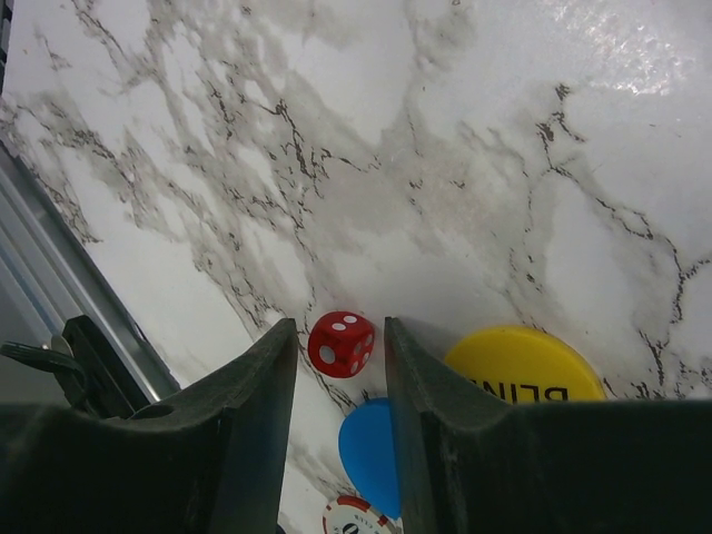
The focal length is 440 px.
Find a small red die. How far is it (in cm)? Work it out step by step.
Position in the image: (342, 344)
Edges: (325, 375), (355, 314)
Size in the image = sqrt((355 - 325)**2 + (375 - 314)**2) = 68 px
True size ~ 2.3 cm
Depth = focal length * true size / size in the image = 440 * 2.3 / 68 = 14.9 cm
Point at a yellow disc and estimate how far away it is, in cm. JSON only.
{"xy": [523, 361], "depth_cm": 12.5}
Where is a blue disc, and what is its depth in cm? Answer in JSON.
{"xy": [373, 451], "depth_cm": 16.3}
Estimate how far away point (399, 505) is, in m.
0.162
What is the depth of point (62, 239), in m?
0.285
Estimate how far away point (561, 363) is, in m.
0.120
